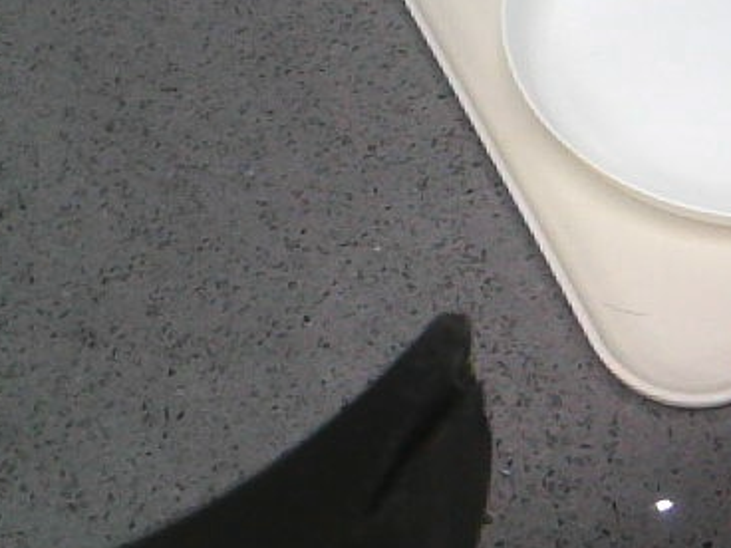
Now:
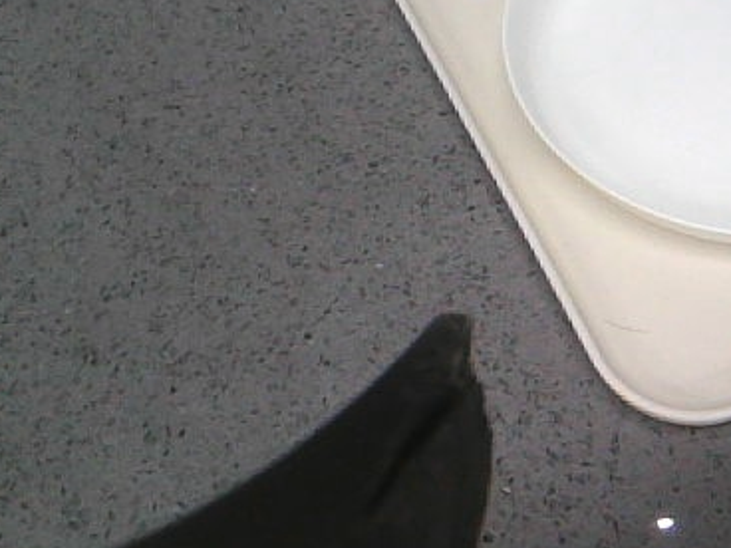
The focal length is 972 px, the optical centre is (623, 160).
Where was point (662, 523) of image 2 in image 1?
[661, 505]
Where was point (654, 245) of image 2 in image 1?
[654, 228]
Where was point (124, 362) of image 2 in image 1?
[122, 344]
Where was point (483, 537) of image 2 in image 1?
[483, 520]
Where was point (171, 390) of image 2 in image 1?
[170, 372]
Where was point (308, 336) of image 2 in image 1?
[307, 319]
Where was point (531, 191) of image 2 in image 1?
[530, 174]
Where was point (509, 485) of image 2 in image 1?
[508, 467]
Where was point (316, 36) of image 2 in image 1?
[314, 19]
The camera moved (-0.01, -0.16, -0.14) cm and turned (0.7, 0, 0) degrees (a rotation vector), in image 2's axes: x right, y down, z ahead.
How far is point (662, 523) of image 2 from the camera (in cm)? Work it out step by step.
Match in image 1: (661, 505)
Lens distortion: small
Without the rotation = (661, 505) rotated by (-0.7, 0, 0) degrees = (661, 518)
Parallax in y = 518 − 523 = -5 px, too small to triangulate
Estimated depth ≈ 26.7 cm
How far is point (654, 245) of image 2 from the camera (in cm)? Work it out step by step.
Match in image 1: (654, 228)
Lens distortion: small
Without the rotation = (654, 228) rotated by (-0.7, 0, 0) degrees = (654, 240)
Parallax in y = 240 − 245 = -5 px, too small to triangulate
Estimated depth ≈ 31.8 cm
